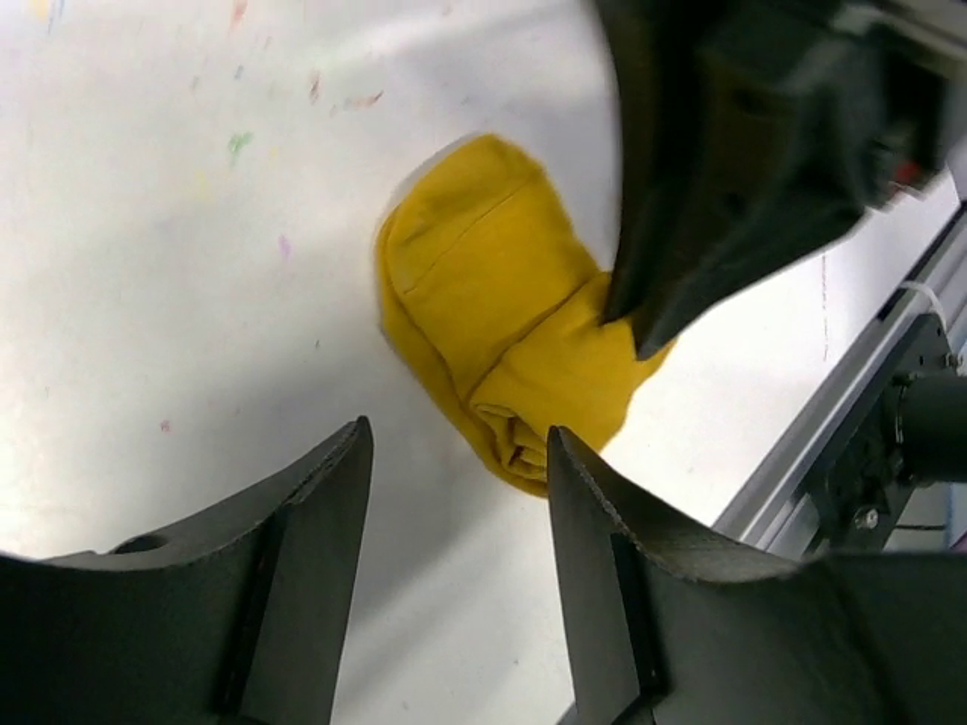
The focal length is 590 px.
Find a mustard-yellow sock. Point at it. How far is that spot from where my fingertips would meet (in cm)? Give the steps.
Where the fingertips would meet: pixel (457, 436), depth ~ 14.9 cm
Mustard-yellow sock: pixel (491, 287), depth ~ 19.9 cm
Ahead = object depth - fingertip depth = 19.9 - 14.9 = 5.0 cm
Right of the fingertips ~ 0.9 cm
Down from the fingertips ~ -4.4 cm
Distance = sqrt(ahead**2 + right**2 + down**2) = sqrt(5.0**2 + 0.9**2 + (-4.4)**2) = 6.7 cm
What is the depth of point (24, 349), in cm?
13.3
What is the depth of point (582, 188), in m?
0.24
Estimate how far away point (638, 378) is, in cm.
19.9
